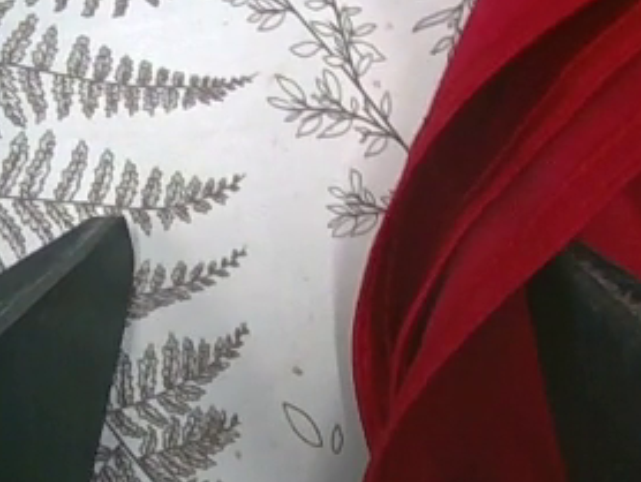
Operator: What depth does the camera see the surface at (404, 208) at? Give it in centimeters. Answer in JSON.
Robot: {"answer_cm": 14.4}
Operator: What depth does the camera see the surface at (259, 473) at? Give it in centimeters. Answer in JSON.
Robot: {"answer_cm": 15.5}
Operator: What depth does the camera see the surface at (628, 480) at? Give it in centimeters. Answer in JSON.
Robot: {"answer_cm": 10.1}
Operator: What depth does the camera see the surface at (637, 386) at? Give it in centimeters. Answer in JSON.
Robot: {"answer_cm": 9.7}
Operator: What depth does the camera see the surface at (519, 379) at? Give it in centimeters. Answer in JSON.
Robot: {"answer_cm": 15.3}
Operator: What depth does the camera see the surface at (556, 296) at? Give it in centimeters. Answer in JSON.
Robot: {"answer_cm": 13.0}
